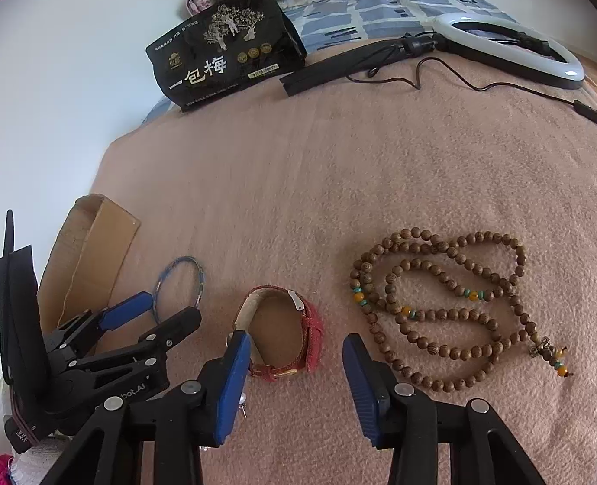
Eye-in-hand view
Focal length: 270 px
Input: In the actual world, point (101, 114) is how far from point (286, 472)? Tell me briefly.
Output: Roughly 31.3 inches.
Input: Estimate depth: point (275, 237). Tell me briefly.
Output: Depth: 8.0 inches.
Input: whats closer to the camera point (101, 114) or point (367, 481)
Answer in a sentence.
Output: Pretty sure it's point (367, 481).
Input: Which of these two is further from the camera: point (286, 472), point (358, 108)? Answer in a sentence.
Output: It would be point (358, 108).
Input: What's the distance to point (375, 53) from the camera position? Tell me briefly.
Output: 10.0 inches, roughly.
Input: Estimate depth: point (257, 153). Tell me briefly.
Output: Roughly 10.3 inches from the viewpoint.
